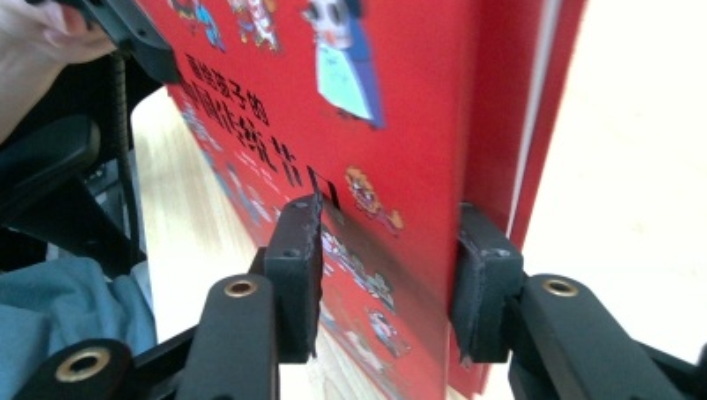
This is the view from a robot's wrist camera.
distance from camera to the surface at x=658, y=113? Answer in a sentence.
The surface at x=658, y=113 has a depth from the camera of 278 millimetres.
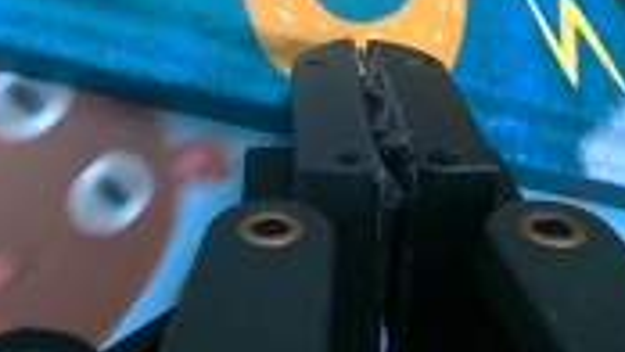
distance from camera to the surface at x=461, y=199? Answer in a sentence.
The surface at x=461, y=199 has a depth from the camera of 79 millimetres.
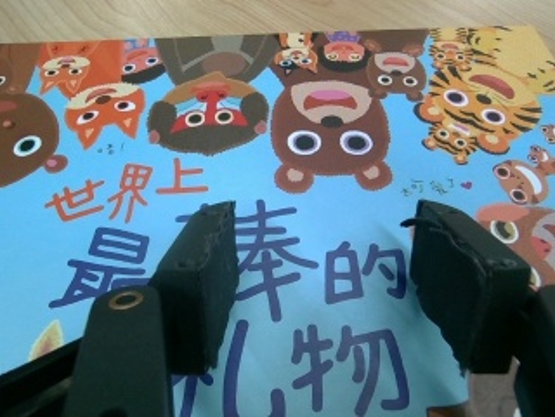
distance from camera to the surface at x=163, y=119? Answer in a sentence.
The surface at x=163, y=119 has a depth from the camera of 142 millimetres.
